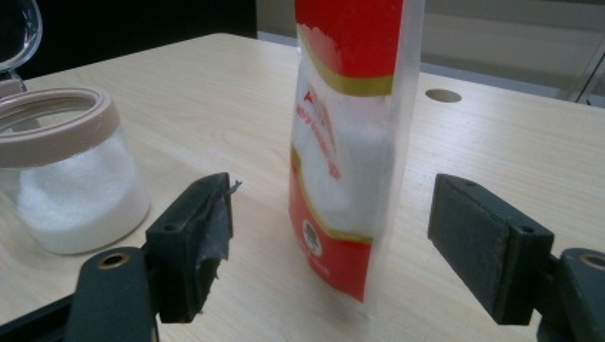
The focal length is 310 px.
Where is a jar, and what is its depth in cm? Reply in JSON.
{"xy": [74, 191], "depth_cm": 19.0}
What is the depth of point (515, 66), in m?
1.214
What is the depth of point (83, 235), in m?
0.207
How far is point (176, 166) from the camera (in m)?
0.303
